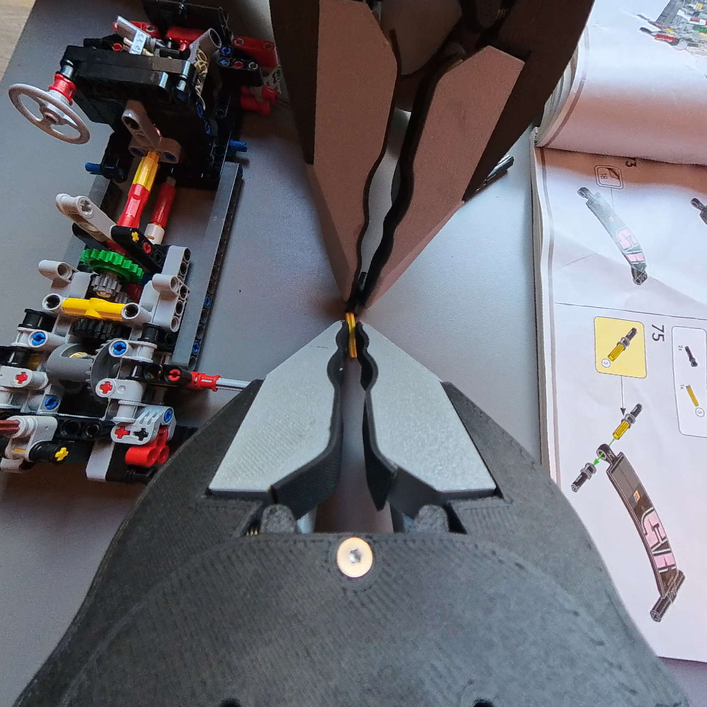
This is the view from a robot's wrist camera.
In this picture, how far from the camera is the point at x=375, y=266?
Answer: The depth is 0.135 metres.
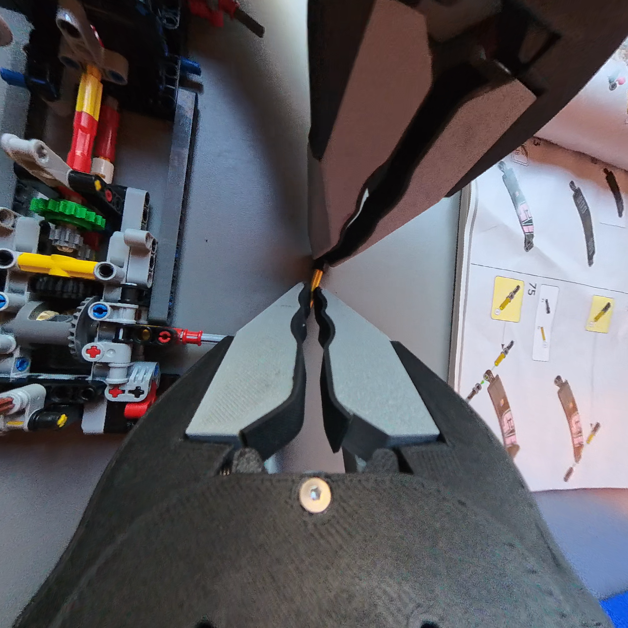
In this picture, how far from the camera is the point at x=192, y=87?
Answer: The depth is 0.141 metres.
